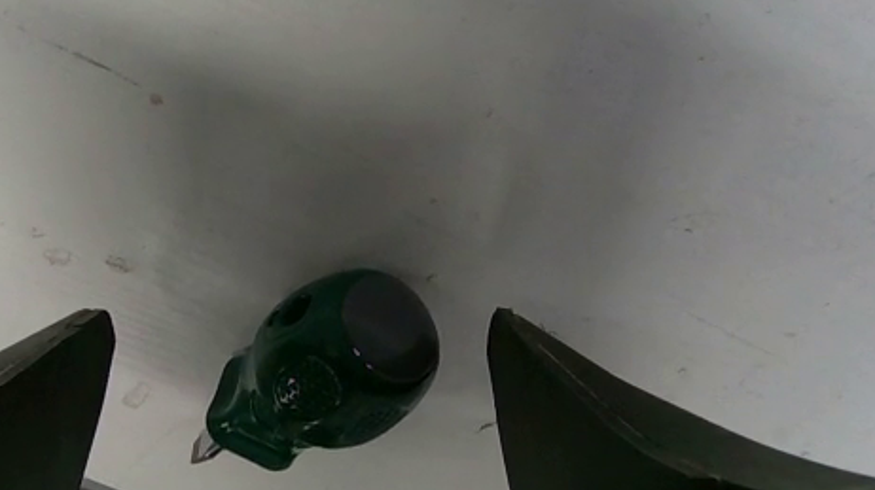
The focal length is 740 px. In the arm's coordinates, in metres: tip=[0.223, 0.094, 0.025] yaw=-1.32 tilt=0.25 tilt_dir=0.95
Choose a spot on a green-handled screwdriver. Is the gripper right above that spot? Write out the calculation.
Green-handled screwdriver: pixel (339, 362)
Where the gripper would land: (298, 328)
Gap right in the image: about 0.010 m
Gap up in the image: about 0.004 m
Image right, in the arm's axes = (cos(yaw), sin(yaw)) = (cos(-1.32), sin(-1.32)) = (0.248, -0.969)
Image up, in the arm's axes = (-sin(yaw), cos(yaw)) = (0.969, 0.248)
Move = gap right * image right + gap up * image up = 0.010 * (0.248, -0.969) + 0.004 * (0.969, 0.248) = (0.006, -0.009) m
Goal = tip + move = (0.223, 0.094) + (0.006, -0.009) = (0.229, 0.085) m
Distance to move = sqrt(0.006^2 + (-0.009)^2) = 0.011 m
Lined up (within 0.02 m)? 0.011 < 0.02, so yes
